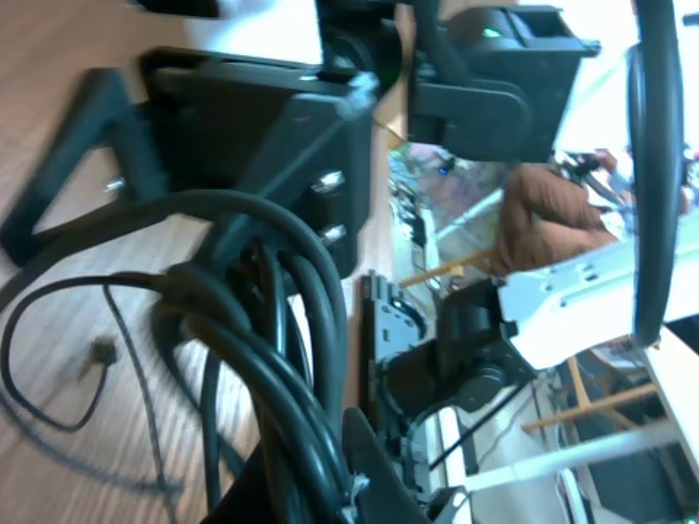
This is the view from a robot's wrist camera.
Question: Give me the depth of the spot at pixel [642, 470]. Measure in inches. Roughly is fine.
Answer: The camera is 93 inches from the spot at pixel [642, 470].

Question: How far is the spot at pixel [388, 211] located from the spot at pixel [529, 125]? Measure in inches. Roughly is fine.
Answer: The distance is about 19 inches.

Question: Hey, which is nearer the camera, the spot at pixel [118, 31] or the spot at pixel [583, 213]?
Answer: The spot at pixel [118, 31] is nearer.

Question: From where this photo was taken, how far away is the spot at pixel [605, 354]? Measure in inches. Roughly is fine.
Answer: Roughly 96 inches from the viewpoint.

Question: between the spot at pixel [192, 430] and the spot at pixel [388, 211] which is further from camera
Answer: Looks like the spot at pixel [388, 211].

Question: how far is it the spot at pixel [192, 430] to the spot at pixel [118, 31]
Measure in inches. Roughly is fine.
Answer: That's roughly 16 inches.

Question: What depth would a depth sensor at the camera report for the spot at pixel [529, 125]? Measure in inches. Roughly is fine.
Answer: I'd say 9 inches.

